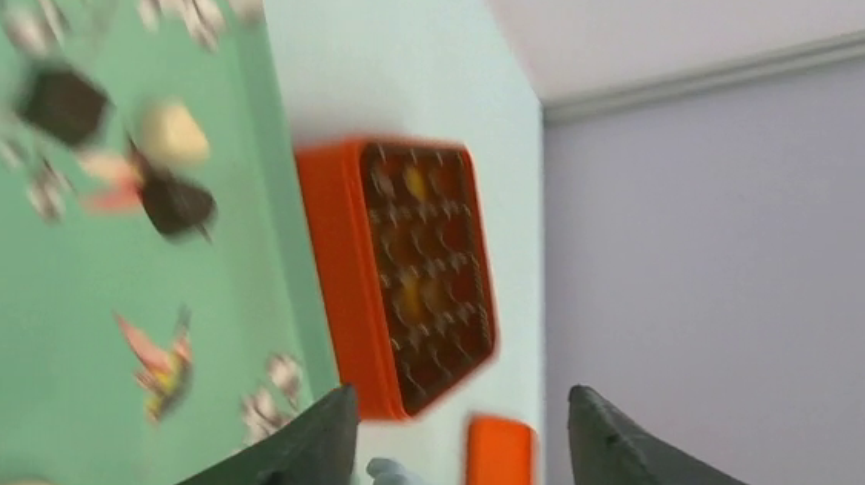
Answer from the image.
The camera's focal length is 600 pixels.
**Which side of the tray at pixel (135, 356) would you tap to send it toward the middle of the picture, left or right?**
left

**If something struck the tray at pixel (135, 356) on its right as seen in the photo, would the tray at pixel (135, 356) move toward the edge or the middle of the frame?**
the edge

